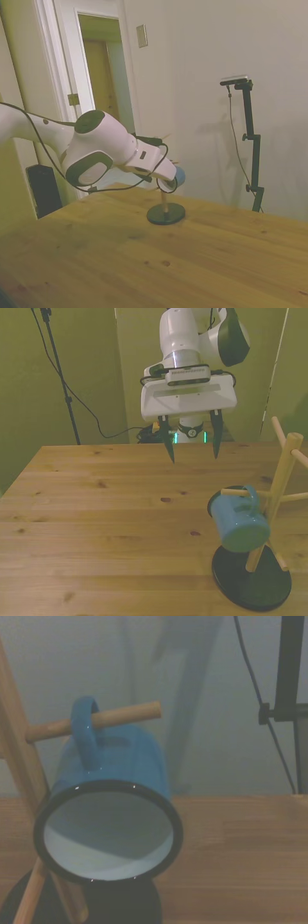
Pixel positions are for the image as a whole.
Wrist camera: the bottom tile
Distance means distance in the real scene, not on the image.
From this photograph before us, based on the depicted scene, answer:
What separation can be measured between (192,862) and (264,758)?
1.506ft

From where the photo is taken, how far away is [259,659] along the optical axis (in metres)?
0.692

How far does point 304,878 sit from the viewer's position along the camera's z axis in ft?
1.333

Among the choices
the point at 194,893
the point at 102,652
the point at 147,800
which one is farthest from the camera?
the point at 102,652

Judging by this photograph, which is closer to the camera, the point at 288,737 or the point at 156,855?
the point at 156,855

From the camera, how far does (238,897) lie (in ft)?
1.292

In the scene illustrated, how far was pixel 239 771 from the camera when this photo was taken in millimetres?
853

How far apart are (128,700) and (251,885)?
45.3 centimetres

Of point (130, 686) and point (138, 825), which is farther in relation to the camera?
point (130, 686)

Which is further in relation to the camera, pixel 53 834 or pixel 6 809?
pixel 6 809

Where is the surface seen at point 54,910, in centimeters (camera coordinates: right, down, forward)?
(-9.3, 13.3, 37.3)

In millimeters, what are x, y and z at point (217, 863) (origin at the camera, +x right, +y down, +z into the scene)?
(68, 101, 425)

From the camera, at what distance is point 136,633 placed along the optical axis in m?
0.671

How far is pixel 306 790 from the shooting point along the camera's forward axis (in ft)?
2.182

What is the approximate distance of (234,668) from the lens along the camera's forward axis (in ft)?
2.312

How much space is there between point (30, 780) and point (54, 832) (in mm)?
39

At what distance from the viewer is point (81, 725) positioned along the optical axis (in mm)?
222

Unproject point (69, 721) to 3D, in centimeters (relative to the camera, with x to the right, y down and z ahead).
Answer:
(-4.9, -2.8, 23.1)

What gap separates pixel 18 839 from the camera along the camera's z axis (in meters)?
0.466

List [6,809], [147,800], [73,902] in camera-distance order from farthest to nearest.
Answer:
[6,809]
[73,902]
[147,800]

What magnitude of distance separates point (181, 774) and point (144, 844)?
24.82 inches

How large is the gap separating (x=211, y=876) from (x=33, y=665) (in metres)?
0.510
